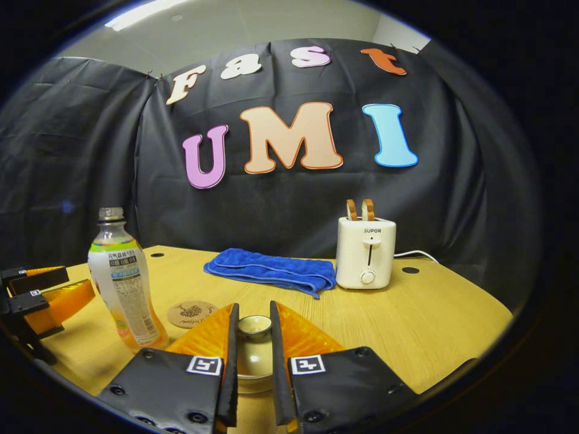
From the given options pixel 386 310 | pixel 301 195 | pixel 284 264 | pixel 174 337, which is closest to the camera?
pixel 174 337

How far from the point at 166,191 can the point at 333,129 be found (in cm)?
86.0

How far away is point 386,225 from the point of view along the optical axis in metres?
0.362

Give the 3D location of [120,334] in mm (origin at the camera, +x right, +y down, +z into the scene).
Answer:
(-173, 146, 106)

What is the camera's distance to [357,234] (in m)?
0.379

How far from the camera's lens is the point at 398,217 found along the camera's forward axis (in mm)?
581

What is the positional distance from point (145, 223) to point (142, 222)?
1.04 inches

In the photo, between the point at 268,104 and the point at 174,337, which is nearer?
the point at 174,337

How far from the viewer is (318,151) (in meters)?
0.689

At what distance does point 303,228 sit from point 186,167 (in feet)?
2.123

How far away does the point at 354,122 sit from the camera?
64.8cm

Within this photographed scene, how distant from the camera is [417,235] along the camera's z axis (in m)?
0.559

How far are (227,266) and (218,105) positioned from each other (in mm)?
866

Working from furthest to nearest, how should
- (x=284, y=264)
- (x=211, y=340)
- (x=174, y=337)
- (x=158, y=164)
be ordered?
1. (x=158, y=164)
2. (x=284, y=264)
3. (x=174, y=337)
4. (x=211, y=340)

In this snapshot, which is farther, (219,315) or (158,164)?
(158,164)

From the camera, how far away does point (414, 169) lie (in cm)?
55.7

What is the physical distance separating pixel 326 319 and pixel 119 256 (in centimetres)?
31.0

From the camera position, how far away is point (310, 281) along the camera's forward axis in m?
0.394

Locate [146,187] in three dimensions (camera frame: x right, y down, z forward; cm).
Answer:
(-79.7, -20.3, 86.2)

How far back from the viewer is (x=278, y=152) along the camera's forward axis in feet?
2.356

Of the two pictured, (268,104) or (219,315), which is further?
(268,104)

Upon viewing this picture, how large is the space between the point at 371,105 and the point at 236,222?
0.805 metres

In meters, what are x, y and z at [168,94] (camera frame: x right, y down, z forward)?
(-0.785, -0.998, 0.891)
